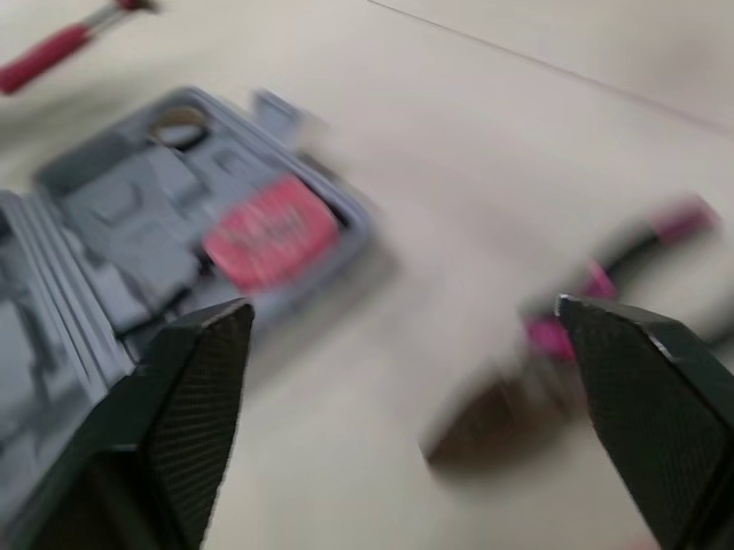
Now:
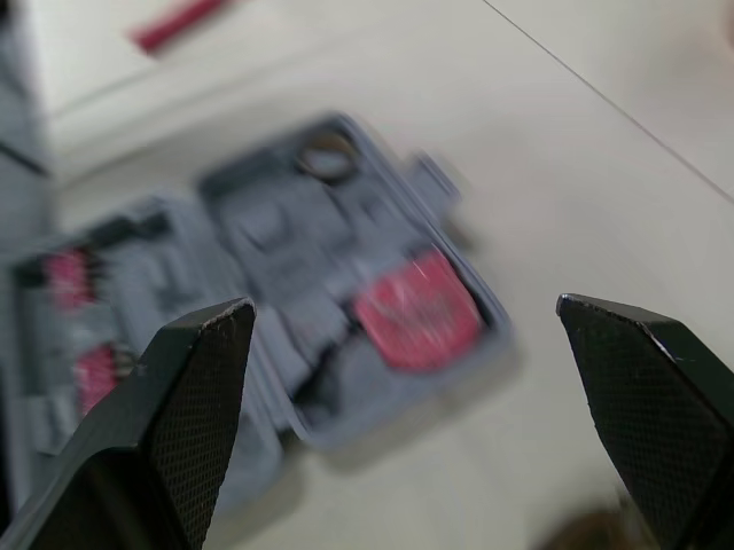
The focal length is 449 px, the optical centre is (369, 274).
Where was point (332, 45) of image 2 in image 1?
[190, 49]
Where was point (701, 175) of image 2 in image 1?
[553, 71]
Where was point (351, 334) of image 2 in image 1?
[203, 274]
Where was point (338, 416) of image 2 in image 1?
hidden
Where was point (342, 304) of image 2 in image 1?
[192, 248]
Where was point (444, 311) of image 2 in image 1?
[295, 221]
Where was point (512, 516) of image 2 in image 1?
[401, 419]
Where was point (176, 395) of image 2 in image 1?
on the gripper
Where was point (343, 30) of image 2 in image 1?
[201, 36]
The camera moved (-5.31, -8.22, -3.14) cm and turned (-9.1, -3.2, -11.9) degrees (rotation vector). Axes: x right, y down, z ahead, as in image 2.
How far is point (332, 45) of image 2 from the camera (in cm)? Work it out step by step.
In image 1: (190, 49)
Lens distortion: small
Without the rotation = (190, 49) rotated by (9.1, 3.2, 11.9) degrees = (263, -77)
Shift in y = -77 - 45 = -122 px
Pixels from centre = -77 - 274 = -351 px
Depth = (focal length · move down - pixels from centre · move ahead) / shift = (449 · (-8.22) - (-351) · (-3.14)) / (-122) = (-3690.78 - 1102.14) / (-122) = -4792.92 / (-122) = 39.3 cm
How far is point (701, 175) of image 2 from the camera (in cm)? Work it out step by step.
In image 1: (553, 71)
Lens distortion: small
Without the rotation = (553, 71) rotated by (9.1, 3.2, 11.9) degrees = (651, 23)
Shift in y = 23 - 175 = -152 px
Pixels from centre = 23 - 274 = -251 px
Depth = (focal length · move down - pixels from centre · move ahead) / shift = (449 · (-8.22) - (-251) · (-3.14)) / (-152) = (-3690.78 - 788.14) / (-152) = -4478.92 / (-152) = 29.5 cm
